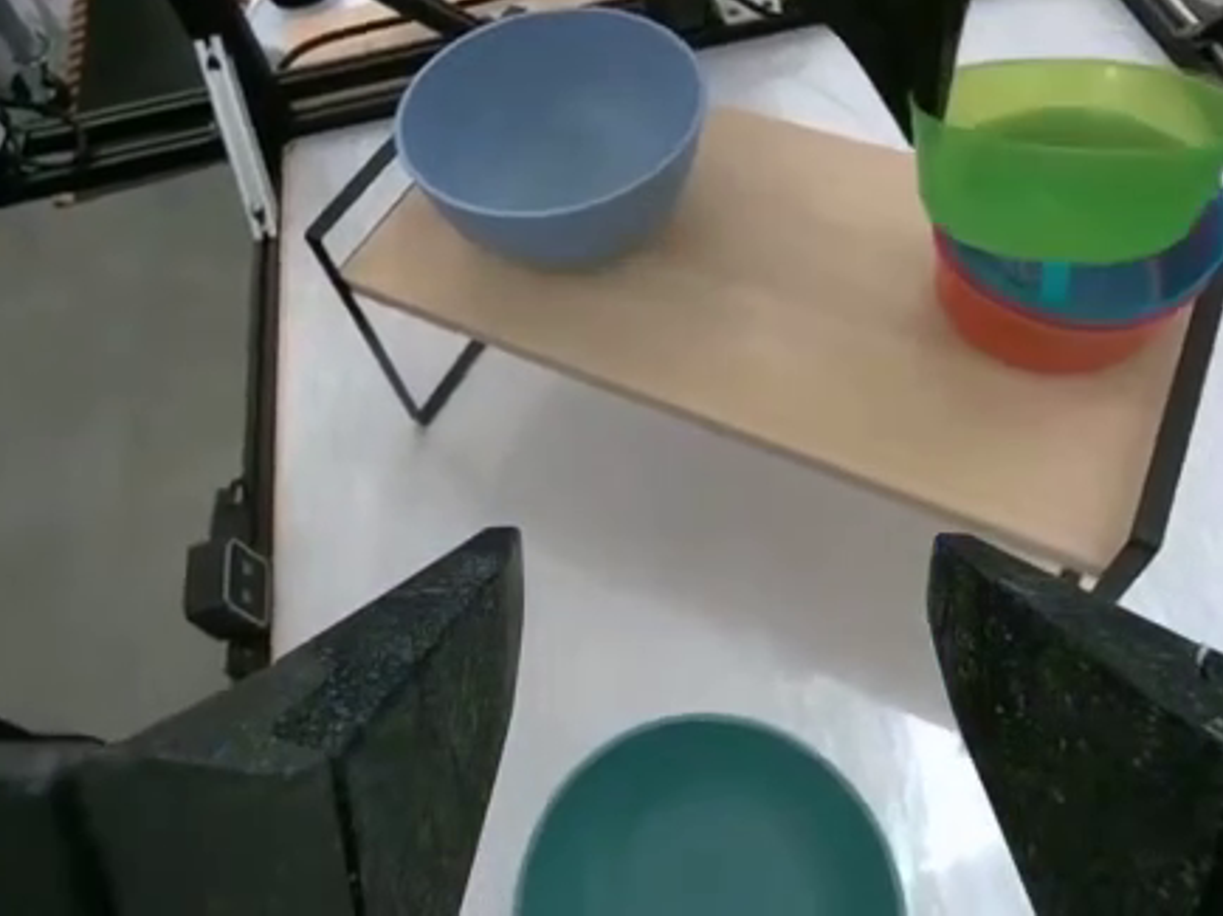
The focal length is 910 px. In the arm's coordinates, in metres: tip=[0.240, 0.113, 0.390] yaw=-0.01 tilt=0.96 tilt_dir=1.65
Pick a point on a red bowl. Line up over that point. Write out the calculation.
Red bowl: pixel (1046, 336)
Where the gripper would land: (776, 907)
Gap right in the picture ≈ 0.129 m
Gap up in the picture ≈ 0.192 m
Picture right, in the arm's axes = (cos(yaw), sin(yaw)) = (cos(-0.01), sin(-0.01)) = (1.000, -0.010)
Picture up, in the arm's axes = (-sin(yaw), cos(yaw)) = (0.010, 1.000)
Move = gap right · picture right + gap up · picture up = 0.129 · (1.000, -0.010) + 0.192 · (0.010, 1.000) = (0.131, 0.191) m
New position = tip + move = (0.240, 0.113) + (0.131, 0.191) = (0.371, 0.304) m
Distance to move = √(0.131² + 0.191²) = 0.232 m
Lined up before the move (within 0.02 m)? 0.232 ≥ 0.02, so no
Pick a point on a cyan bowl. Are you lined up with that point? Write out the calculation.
Cyan bowl: pixel (1159, 263)
Where the gripper would land: (776, 907)
Gap right in the picture ≈ 0.171 m
Gap up in the picture ≈ 0.207 m
Picture right, in the arm's axes = (cos(yaw), sin(yaw)) = (cos(-0.01), sin(-0.01)) = (1.000, -0.010)
Picture up, in the arm's axes = (-sin(yaw), cos(yaw)) = (0.010, 1.000)
Move = gap right · picture right + gap up · picture up = 0.171 · (1.000, -0.010) + 0.207 · (0.010, 1.000) = (0.173, 0.205) m
New position = tip + move = (0.240, 0.113) + (0.173, 0.205) = (0.413, 0.318) m
Distance to move = √(0.173² + 0.205²) = 0.268 m
Lined up (within 0.02 m)? 0.268 ≥ 0.02, so no
